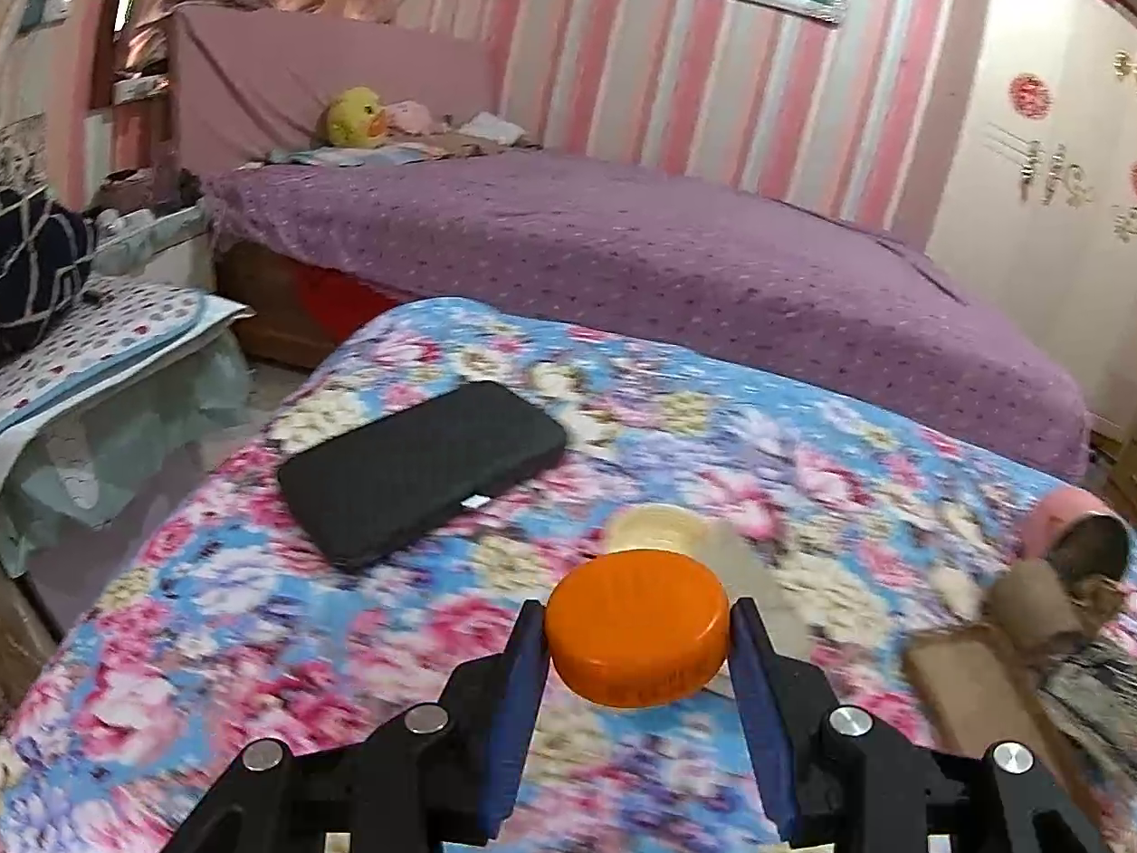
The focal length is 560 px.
Query: If a sorter got both items wrong, which would it have put in the 'small' bin: the black phone or the orange lid?
Result: the black phone
Query: Which direction, right or left, should a viewer glance to move from the orange lid over to the black phone in this picture?
Result: left
Query: Sweeping your gaze down the frame from its upper edge, which would you notice first, the orange lid or the black phone?
Result: the black phone
Query: Which way should the black phone slide to get closer to the centre of the photo, right or left?
Result: right
Query: Suppose the black phone exactly fills one box and the orange lid exactly fills another. Which box holds the orange lid, the smaller box or the bigger box?
Result: the smaller box
Query: Suppose the wrist-camera picture is spun 180 degrees. Of the orange lid or the black phone, which ends up closer to the image's top?
Result: the orange lid
